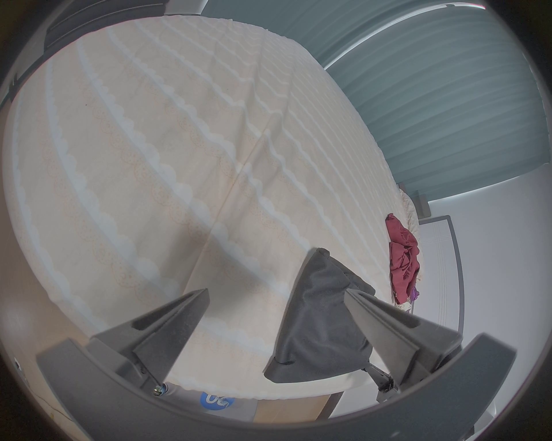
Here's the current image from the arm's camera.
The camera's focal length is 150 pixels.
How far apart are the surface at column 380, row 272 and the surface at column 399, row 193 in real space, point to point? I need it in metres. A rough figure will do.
1.11 m
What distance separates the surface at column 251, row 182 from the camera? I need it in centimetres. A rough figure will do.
18 cm
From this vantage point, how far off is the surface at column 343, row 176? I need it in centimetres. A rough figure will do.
36 cm
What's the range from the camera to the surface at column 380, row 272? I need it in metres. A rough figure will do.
0.42 m
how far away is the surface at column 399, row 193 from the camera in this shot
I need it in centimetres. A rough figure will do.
109 cm
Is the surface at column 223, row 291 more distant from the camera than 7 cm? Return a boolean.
true
